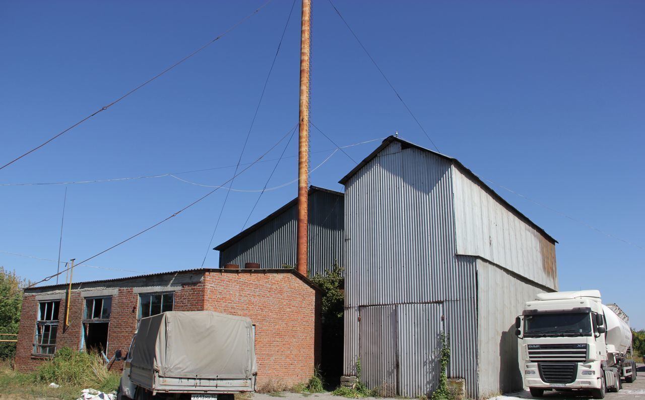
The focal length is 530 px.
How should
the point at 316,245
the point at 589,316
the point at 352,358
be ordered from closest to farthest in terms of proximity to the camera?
the point at 589,316 → the point at 352,358 → the point at 316,245

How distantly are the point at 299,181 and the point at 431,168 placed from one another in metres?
6.33

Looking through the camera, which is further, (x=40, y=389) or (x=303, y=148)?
(x=303, y=148)

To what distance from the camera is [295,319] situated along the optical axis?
70.6ft

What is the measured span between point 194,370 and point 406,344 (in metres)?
10.2

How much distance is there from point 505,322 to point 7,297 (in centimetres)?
3434

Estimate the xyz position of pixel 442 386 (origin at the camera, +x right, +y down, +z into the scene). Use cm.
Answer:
(415, 646, 1847)

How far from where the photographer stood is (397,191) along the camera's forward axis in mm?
21938

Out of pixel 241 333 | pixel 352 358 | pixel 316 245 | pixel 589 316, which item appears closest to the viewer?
pixel 241 333

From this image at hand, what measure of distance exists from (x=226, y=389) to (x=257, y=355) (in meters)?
7.61

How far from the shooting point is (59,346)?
77.4 ft

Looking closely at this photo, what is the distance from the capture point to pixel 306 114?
2534 cm

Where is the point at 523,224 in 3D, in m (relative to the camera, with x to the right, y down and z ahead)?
(10.74, 1.32, 28.50)

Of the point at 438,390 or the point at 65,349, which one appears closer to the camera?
the point at 438,390

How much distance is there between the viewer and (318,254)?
27766mm

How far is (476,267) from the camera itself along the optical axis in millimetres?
19031

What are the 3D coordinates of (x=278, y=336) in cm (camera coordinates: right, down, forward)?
(-169, 528, 2059)

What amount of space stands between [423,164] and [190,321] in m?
12.3

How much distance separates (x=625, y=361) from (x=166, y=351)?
21222 mm

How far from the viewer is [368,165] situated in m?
23.2

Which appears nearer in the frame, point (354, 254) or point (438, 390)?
point (438, 390)

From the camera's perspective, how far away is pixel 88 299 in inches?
912

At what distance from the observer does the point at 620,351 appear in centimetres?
2172
